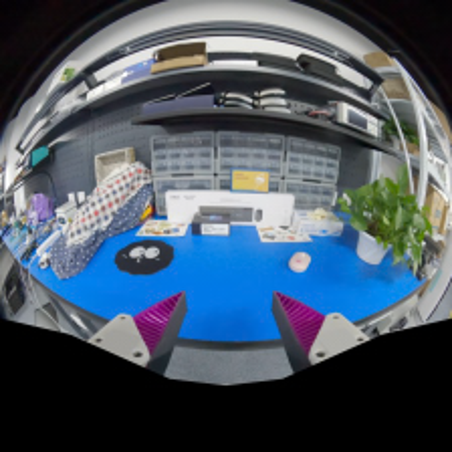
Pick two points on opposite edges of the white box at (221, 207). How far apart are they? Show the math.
Actual size: about 53.5 cm
Endpoints: (166, 205), (291, 210)
Size in pixels = sqrt((291 - 166)^2 + (210 - 205)^2) = 125 px
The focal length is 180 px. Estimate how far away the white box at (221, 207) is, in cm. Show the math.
Depth = focal length * actual size / size in pixels = 180 * 53.5 / 125 = 77.0 cm
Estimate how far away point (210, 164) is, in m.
0.71
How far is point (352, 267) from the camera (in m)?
0.47
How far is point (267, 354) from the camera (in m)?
0.91
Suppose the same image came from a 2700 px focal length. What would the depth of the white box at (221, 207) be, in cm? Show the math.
Depth = focal length * actual size / size in pixels = 2700 * 53.5 / 125 = 1155.6 cm
